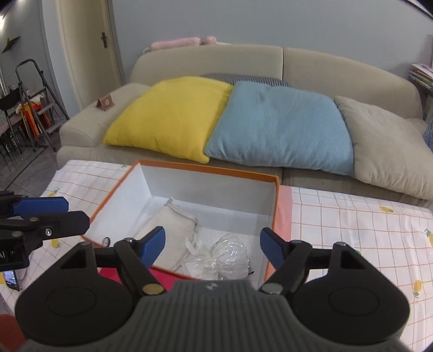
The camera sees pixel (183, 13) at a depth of 95.5 centimeters.
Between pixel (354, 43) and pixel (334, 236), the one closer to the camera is pixel (334, 236).
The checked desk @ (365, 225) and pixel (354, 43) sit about 112.2 centimeters from each other.
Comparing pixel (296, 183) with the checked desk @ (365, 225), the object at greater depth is pixel (296, 183).
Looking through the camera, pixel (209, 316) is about 4.4 centimeters away.
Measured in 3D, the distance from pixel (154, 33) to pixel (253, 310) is 155.2 centimeters.
